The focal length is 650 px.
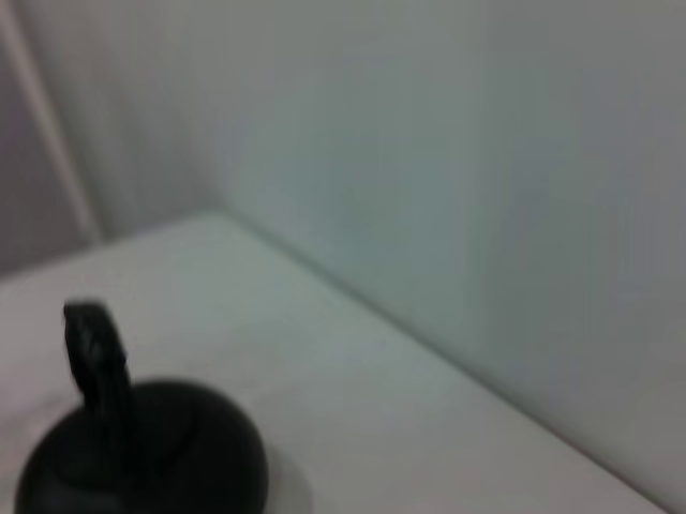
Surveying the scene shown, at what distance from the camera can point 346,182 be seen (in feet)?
1.819

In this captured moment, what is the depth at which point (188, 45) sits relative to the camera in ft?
2.261

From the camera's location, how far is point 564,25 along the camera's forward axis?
13.15 inches

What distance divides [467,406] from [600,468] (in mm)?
99

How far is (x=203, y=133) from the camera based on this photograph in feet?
2.483

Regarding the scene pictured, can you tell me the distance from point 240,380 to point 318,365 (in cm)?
6.7

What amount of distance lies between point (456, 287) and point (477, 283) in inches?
0.98

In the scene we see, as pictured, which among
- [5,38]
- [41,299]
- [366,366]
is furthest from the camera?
[5,38]

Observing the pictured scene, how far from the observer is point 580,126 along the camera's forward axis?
13.88 inches

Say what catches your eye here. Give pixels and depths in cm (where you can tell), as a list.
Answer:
- teapot [139, 460]
- pale wall [429, 161]: 46.0 cm

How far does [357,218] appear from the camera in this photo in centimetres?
56.6

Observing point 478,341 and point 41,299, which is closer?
point 478,341

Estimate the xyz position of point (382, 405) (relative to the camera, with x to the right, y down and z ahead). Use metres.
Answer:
(0.025, 0.114, 0.505)

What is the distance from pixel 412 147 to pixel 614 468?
0.845ft

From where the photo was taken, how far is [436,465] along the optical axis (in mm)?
443

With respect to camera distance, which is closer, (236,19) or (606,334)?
(606,334)

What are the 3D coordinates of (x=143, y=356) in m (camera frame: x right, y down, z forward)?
(-0.188, 0.089, 0.593)

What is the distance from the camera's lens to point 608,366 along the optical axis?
409mm
